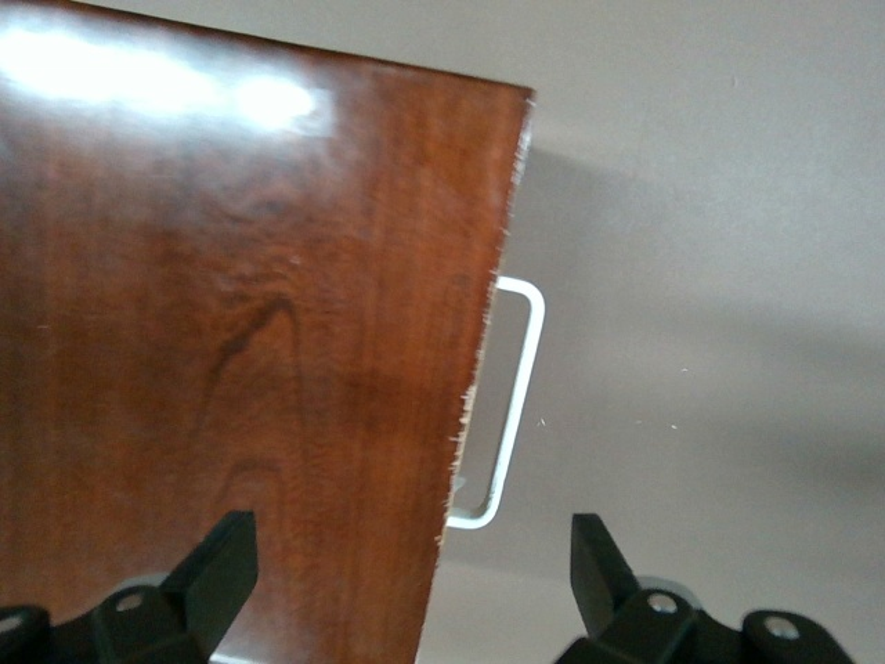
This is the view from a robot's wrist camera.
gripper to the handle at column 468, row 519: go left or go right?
right
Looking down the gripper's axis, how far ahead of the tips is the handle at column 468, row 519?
approximately 183 mm
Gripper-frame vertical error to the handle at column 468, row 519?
down 74 mm
